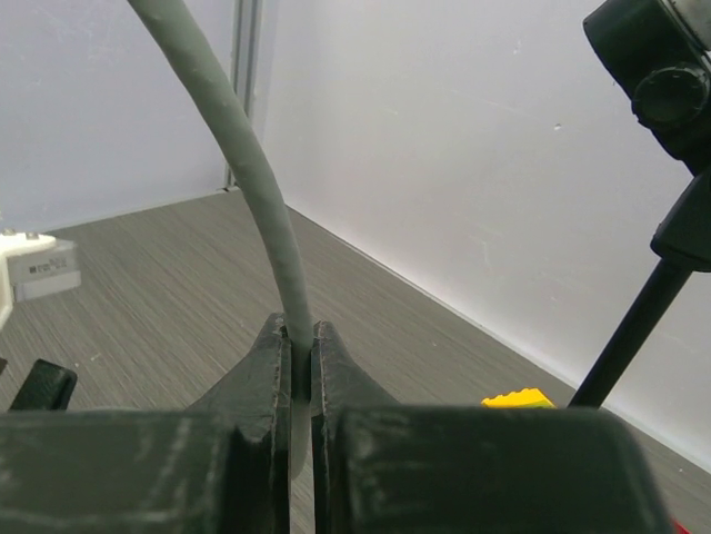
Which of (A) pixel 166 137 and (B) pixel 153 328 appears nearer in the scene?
(B) pixel 153 328

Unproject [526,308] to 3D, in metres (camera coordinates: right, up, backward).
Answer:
(0.197, -0.049, -0.578)

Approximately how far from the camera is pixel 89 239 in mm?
580

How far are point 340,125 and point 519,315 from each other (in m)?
0.349

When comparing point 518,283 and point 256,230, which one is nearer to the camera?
point 518,283

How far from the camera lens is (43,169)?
60.5 cm

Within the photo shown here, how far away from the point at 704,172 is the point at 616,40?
5.0 cm

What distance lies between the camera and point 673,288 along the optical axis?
0.178 m

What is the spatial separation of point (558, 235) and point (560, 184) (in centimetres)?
5.4

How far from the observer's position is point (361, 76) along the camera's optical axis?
2.091 ft

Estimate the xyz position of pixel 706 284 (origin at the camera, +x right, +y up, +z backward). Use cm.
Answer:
(31.7, -1.6, -46.1)

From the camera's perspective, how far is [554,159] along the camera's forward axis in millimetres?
514

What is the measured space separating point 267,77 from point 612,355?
688 mm

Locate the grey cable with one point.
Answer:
(231, 134)

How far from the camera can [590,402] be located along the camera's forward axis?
0.208 m

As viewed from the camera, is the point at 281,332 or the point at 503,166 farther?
the point at 503,166

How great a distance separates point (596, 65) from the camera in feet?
1.537

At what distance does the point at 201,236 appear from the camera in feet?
2.108
